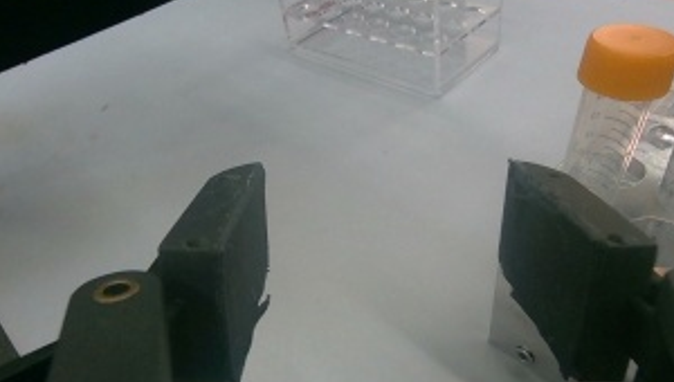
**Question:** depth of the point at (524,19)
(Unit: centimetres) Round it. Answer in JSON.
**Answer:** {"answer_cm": 40}

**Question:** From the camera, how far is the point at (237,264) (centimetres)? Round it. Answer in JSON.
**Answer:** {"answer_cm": 8}

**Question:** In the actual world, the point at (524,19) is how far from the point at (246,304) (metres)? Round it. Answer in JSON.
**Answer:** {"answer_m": 0.40}

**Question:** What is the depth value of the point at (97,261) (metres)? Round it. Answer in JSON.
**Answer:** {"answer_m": 0.27}

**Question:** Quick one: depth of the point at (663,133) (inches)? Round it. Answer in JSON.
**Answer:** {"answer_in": 7}

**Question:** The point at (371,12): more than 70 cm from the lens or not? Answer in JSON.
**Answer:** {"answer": false}

